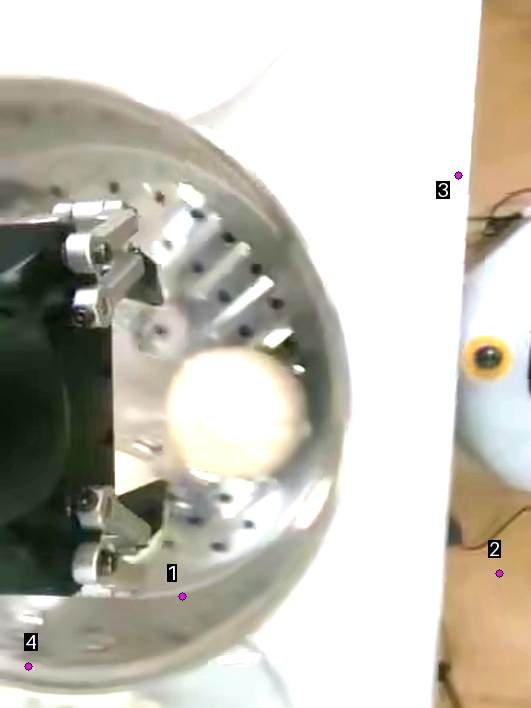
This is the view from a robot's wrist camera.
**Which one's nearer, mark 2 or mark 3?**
Looks like mark 3.

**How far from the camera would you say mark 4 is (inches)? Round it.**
Mark 4 sits about 9 inches away.

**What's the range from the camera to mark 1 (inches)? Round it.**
It's about 11 inches away.

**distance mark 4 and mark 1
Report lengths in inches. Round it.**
Approximately 3 inches.

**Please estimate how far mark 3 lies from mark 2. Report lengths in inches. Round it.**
It's about 44 inches.

